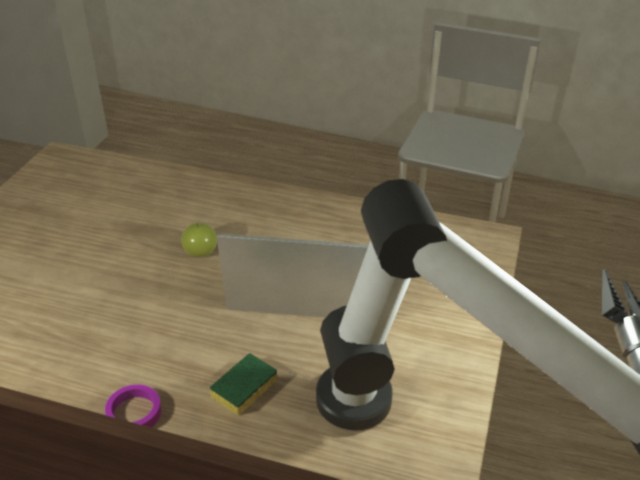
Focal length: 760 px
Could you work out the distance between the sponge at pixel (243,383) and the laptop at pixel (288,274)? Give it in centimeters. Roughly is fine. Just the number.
24
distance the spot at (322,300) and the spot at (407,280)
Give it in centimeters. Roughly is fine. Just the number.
38
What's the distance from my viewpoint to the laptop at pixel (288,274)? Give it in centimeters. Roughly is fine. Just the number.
153
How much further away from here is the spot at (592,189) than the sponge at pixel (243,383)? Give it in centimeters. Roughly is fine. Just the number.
220
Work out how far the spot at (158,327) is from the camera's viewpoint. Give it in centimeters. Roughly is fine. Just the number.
158
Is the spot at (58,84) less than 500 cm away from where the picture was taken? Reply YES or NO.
YES
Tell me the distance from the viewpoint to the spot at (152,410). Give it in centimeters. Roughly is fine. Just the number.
139
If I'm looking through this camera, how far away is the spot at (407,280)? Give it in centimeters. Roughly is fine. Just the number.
122
